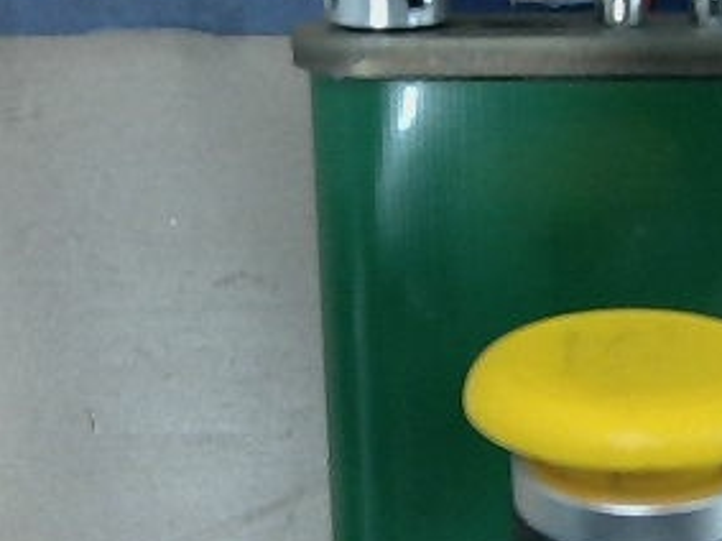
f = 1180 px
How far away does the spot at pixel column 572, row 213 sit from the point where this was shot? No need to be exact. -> approximately 7 in
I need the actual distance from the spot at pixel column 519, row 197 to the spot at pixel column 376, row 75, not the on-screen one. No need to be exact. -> approximately 1 in
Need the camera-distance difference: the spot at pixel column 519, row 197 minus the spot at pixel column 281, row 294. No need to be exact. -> approximately -3 in
